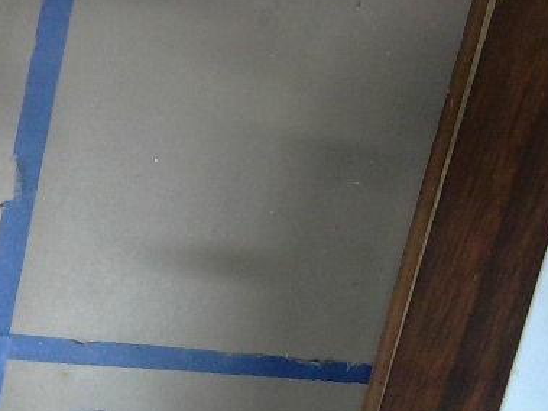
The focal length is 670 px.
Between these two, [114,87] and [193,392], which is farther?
[193,392]

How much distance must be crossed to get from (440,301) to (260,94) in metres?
0.108

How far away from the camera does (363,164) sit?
0.910 feet

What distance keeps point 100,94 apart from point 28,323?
8.8cm

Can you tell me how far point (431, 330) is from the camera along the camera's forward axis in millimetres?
271

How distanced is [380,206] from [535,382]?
168 mm

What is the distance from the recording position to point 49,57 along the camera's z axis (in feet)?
0.736

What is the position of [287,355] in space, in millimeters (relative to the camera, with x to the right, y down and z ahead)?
(5, 64, 289)

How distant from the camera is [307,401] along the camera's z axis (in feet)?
0.981

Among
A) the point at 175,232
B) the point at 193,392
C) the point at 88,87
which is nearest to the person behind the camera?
the point at 88,87

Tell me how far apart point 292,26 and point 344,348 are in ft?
0.462

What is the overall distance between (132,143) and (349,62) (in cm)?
9.1

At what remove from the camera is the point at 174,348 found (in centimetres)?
27.0

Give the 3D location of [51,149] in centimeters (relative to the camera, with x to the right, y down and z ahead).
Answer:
(-7.8, -2.0, 23.3)

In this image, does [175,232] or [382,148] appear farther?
[382,148]

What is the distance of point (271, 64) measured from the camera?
0.252 m

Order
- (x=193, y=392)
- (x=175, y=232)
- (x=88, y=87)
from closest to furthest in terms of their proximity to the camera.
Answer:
(x=88, y=87) → (x=175, y=232) → (x=193, y=392)

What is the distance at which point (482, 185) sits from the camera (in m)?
0.255

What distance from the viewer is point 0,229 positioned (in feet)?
0.768

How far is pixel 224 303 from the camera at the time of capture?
0.893 feet

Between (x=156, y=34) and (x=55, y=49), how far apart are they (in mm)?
35

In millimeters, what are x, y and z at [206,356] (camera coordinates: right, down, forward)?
(-28, 62, 276)
